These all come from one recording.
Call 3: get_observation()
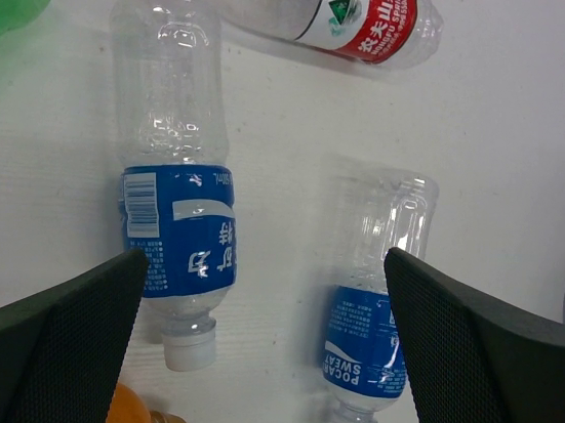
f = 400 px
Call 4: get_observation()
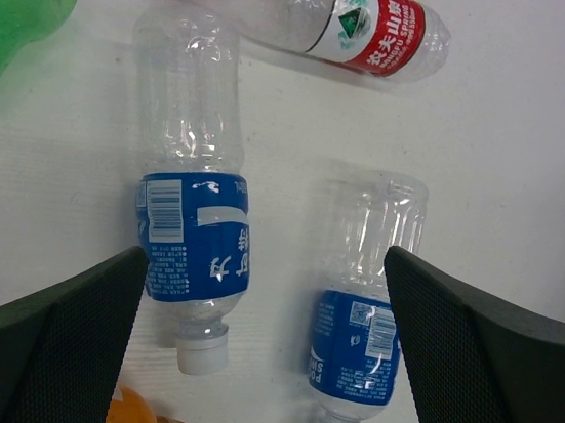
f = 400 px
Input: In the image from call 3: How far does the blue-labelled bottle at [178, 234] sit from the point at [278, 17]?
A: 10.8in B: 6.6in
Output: B: 6.6in
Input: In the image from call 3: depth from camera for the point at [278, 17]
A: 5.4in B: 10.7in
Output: B: 10.7in
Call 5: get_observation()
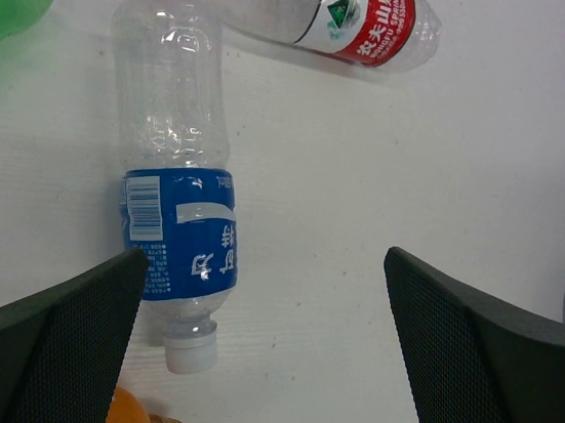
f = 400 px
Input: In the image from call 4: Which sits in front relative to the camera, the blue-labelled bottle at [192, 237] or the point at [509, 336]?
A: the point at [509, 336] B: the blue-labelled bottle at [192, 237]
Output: A: the point at [509, 336]
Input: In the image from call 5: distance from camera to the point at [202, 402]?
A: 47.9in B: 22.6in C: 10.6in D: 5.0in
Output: C: 10.6in
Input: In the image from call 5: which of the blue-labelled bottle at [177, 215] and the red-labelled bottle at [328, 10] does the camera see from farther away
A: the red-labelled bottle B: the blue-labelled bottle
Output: A: the red-labelled bottle
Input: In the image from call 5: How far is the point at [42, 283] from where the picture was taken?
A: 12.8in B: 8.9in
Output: B: 8.9in
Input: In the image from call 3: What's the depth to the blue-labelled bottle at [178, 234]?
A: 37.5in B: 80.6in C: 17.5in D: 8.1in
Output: D: 8.1in
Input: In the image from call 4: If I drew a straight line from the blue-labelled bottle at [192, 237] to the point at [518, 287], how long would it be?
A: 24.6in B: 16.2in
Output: B: 16.2in
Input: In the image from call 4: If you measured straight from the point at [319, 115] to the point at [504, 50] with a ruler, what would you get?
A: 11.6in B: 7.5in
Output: A: 11.6in
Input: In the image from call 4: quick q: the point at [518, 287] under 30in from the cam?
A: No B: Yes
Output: B: Yes
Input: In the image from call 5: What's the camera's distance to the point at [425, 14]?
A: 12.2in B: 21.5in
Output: A: 12.2in
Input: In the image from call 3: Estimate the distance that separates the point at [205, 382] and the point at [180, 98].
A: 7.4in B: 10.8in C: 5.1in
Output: A: 7.4in
